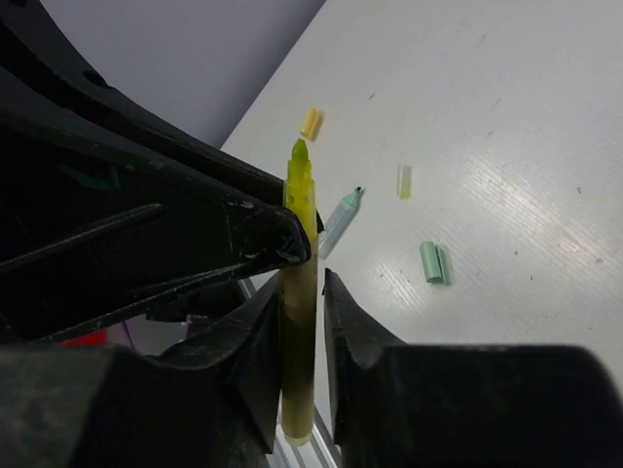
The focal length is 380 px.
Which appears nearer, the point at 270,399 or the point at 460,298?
the point at 270,399

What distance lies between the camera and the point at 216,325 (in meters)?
0.093

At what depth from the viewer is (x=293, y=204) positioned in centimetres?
9.8

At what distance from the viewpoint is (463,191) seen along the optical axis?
401mm

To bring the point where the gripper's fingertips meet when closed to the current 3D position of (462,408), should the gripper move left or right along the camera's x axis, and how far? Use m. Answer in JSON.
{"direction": "right", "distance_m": 0.017}

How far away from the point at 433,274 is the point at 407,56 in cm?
29.0

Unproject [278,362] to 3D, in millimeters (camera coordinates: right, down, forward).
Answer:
(-13, 43, 127)

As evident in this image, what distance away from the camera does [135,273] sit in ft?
0.338

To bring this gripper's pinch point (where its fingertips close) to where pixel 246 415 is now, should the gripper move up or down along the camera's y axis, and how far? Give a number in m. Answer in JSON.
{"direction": "down", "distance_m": 0.020}

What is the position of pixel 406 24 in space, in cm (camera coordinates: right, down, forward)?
(11.6, -27.5, 50.4)

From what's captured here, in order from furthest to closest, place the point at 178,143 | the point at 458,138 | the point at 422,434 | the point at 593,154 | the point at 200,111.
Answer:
1. the point at 200,111
2. the point at 458,138
3. the point at 593,154
4. the point at 178,143
5. the point at 422,434

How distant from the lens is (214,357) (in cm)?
6.9

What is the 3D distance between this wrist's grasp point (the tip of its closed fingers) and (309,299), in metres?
0.038

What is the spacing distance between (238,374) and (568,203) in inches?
14.18

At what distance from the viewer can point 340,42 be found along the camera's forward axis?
1.892 feet

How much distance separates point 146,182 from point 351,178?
0.419m

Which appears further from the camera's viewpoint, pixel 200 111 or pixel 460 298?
pixel 200 111

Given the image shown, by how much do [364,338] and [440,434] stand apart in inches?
2.13

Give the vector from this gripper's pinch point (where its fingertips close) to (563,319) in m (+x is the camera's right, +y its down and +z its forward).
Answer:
(0.212, 0.055, 0.170)

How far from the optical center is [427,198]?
1.394 feet

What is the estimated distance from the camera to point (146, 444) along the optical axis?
4.3 cm

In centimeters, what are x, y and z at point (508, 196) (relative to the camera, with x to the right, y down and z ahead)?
(18.5, -3.5, 37.1)

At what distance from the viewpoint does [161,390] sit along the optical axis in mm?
45

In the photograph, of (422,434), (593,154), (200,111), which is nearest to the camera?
(422,434)

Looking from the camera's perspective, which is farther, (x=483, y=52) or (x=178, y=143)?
(x=483, y=52)

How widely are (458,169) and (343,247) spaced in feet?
0.537

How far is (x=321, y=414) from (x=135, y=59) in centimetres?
57.5
